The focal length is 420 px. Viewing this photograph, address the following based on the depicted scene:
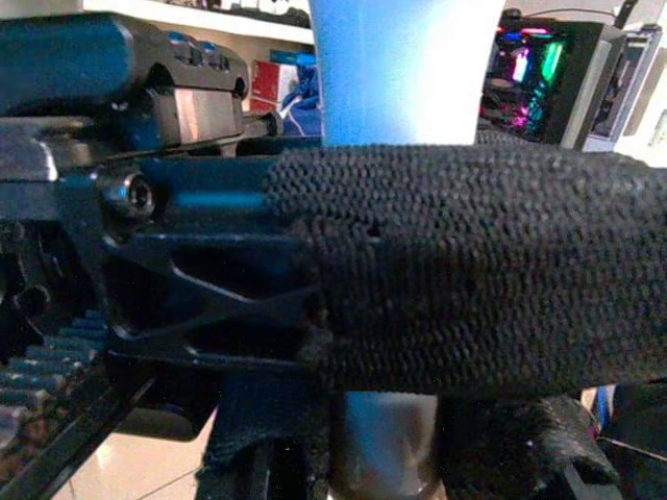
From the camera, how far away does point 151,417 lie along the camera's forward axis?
7.2 centimetres

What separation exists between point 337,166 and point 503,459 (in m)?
0.048

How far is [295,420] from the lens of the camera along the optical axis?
2.44 inches

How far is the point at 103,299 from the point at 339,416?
1.60 inches

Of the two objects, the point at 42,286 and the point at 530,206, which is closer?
the point at 530,206

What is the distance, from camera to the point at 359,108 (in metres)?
0.056

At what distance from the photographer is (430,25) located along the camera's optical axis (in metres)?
0.051

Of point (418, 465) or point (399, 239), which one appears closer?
point (399, 239)

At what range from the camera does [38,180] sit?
0.055m

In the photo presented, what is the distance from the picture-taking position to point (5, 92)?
0.209ft

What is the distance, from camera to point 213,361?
6.0 cm

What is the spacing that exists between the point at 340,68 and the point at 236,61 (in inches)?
1.69

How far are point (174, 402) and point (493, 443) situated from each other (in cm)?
5.1

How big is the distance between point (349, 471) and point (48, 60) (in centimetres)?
8.0

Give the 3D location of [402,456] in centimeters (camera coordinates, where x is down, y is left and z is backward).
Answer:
(3.5, -1.1, -7.0)

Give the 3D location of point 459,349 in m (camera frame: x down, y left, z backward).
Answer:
(0.013, -0.016, -0.054)

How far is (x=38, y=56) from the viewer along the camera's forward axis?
0.062 meters

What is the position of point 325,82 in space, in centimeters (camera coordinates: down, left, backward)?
(-2.4, 0.1, -6.1)

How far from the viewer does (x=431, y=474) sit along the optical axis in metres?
0.073

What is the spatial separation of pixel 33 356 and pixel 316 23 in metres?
0.063
